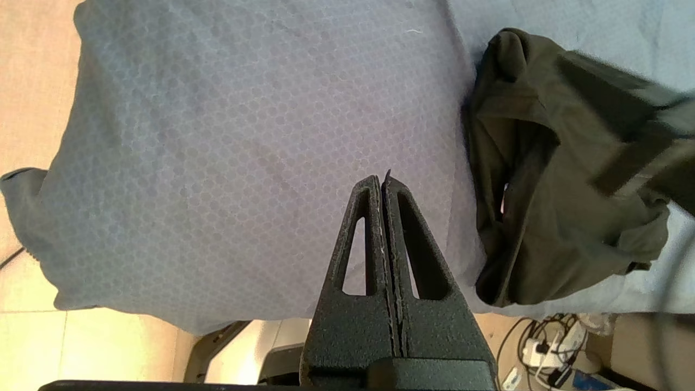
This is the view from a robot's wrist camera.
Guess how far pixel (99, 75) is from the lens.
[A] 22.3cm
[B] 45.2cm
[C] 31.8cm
A

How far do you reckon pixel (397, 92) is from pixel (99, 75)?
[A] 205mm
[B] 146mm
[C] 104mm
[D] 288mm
A

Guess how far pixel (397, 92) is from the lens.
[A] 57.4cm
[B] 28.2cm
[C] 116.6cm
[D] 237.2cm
B

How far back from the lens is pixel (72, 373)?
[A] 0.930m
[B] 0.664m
B

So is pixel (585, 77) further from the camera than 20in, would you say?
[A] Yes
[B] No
B

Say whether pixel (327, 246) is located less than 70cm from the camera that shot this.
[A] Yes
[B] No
A

